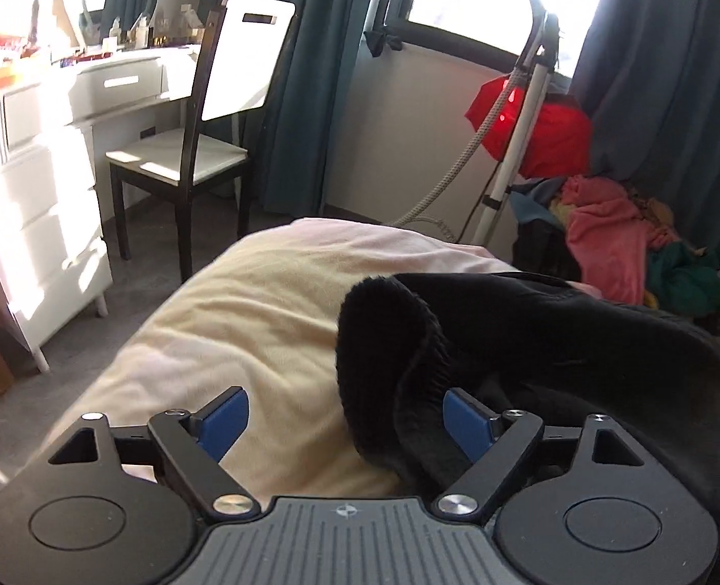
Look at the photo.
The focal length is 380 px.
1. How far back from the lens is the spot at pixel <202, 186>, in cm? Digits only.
105.9
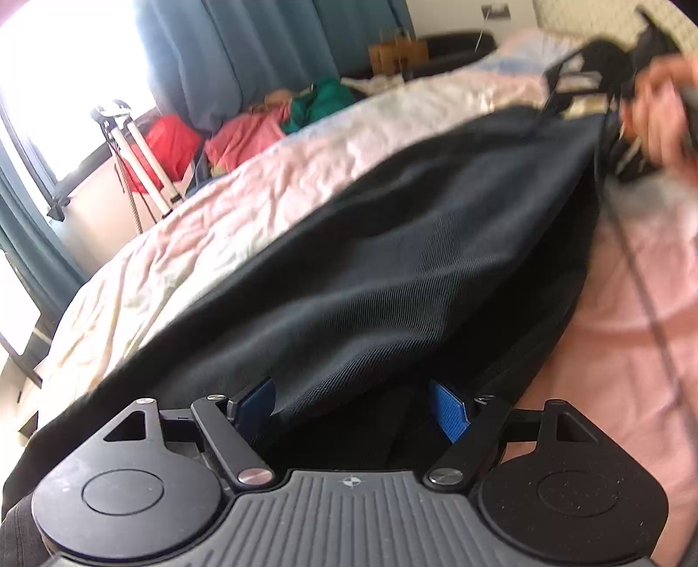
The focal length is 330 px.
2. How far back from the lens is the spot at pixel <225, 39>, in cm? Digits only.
106.8
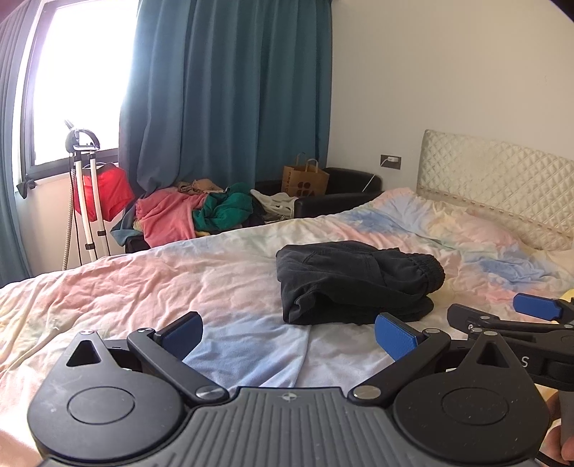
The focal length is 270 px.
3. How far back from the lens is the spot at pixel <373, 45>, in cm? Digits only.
162.9
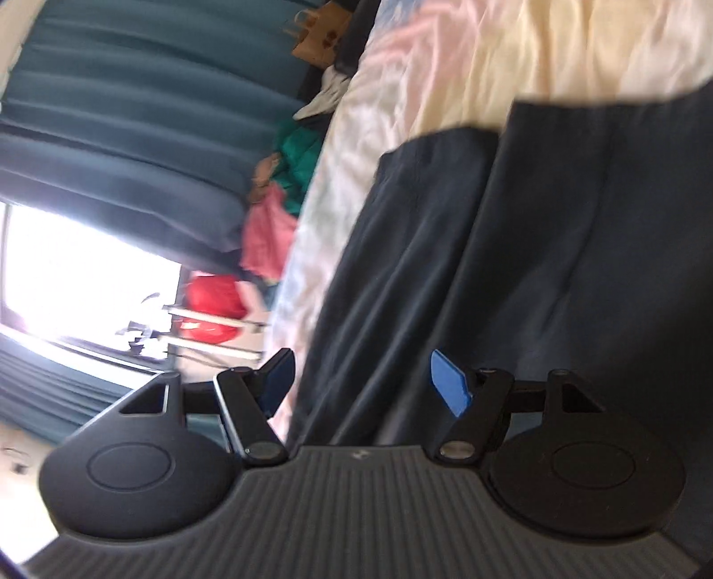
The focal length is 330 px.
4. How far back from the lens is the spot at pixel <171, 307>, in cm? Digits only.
109.1
